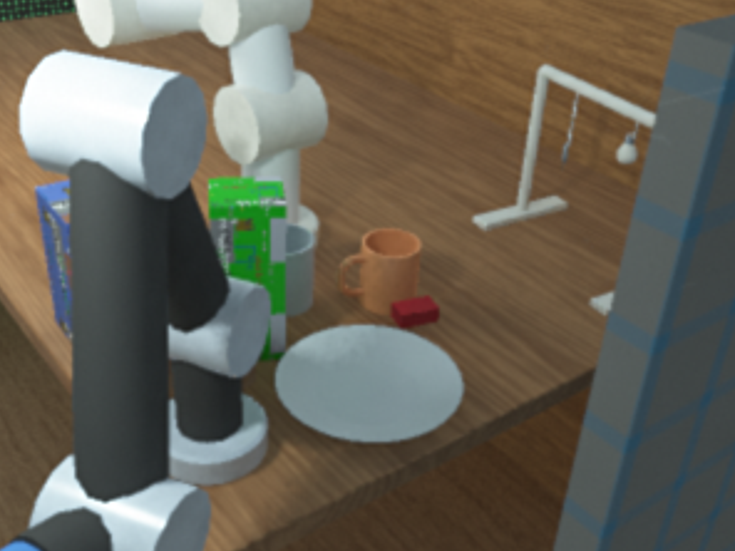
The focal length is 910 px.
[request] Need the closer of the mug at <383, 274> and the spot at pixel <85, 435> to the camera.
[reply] The spot at pixel <85, 435>.
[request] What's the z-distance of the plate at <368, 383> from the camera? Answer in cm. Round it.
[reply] Approximately 100 centimeters.
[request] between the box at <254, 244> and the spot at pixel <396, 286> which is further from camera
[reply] The spot at pixel <396, 286>.
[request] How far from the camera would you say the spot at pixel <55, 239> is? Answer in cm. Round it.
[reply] Approximately 97 centimeters.
